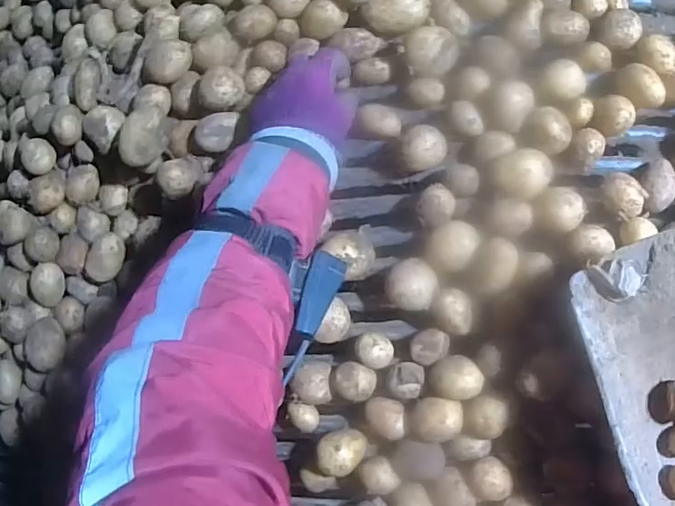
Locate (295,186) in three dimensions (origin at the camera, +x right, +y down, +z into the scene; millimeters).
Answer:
(-33, -50, 426)

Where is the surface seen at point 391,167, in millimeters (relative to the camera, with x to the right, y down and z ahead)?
(50, -84, 547)

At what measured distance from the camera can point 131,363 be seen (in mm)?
277

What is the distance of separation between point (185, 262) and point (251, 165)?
3.96 inches

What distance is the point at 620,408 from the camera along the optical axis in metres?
0.361

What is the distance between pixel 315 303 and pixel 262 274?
0.216 ft

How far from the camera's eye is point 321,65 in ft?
1.628

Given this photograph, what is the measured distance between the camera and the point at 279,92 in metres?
0.482

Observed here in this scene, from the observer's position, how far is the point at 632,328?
366mm

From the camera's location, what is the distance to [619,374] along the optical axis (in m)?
0.366

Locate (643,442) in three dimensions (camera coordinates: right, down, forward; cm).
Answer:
(22.4, 13.7, 35.3)

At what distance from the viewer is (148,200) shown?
617mm

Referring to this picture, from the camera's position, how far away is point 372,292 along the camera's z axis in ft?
1.791

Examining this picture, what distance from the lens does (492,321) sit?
0.469 meters
